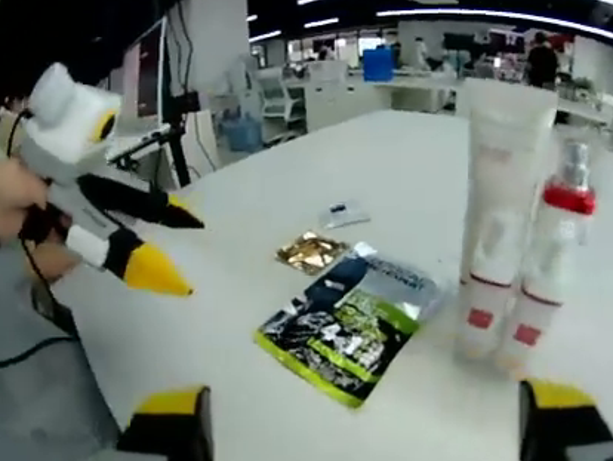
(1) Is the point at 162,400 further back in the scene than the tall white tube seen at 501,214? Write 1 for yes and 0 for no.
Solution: 0
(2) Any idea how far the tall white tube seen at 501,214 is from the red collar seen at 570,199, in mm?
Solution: 53 mm
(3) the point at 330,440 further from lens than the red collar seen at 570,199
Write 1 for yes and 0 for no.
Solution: 1
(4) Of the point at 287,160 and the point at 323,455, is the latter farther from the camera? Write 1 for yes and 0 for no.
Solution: 0
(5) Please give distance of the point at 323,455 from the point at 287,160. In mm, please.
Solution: 596 mm
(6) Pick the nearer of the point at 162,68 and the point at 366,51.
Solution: the point at 162,68
